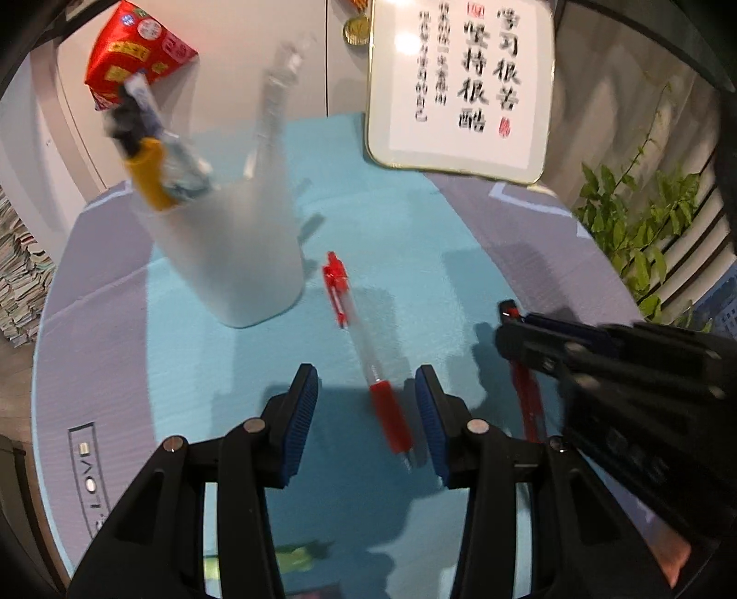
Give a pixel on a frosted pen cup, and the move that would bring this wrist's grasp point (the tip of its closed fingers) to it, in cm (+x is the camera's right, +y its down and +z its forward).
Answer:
[240,257], offset (-5.6, -5.4, -1.9)

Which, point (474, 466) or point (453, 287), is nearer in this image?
point (474, 466)

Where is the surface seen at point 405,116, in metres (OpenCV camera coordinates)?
(0.032, -0.166, 0.215)

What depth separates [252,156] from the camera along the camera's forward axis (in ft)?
0.278

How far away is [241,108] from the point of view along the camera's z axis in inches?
15.79

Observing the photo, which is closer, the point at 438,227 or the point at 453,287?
the point at 453,287

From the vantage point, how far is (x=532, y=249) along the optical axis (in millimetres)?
206

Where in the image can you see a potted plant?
(645, 230)

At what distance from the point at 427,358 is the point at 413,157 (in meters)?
0.185

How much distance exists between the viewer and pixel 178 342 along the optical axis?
14.8 centimetres

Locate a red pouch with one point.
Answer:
(138, 50)

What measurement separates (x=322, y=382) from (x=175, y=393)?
0.091 m

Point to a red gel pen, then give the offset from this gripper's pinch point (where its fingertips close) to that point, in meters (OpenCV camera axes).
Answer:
(341,295), offset (-0.017, -0.038, 0.040)

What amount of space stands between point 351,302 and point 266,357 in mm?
60

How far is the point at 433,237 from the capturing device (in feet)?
0.664

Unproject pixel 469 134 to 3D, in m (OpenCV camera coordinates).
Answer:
(0.095, -0.159, 0.224)

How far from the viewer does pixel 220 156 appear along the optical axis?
0.256m

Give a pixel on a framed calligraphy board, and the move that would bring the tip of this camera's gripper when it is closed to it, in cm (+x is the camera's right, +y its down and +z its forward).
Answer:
(461, 82), offset (8.5, -23.7, 6.3)

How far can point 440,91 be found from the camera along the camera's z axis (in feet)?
0.656

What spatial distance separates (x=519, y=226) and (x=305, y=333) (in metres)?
0.198

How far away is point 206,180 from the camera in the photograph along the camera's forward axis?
0.250 ft

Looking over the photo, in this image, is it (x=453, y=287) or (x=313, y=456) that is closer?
(x=313, y=456)
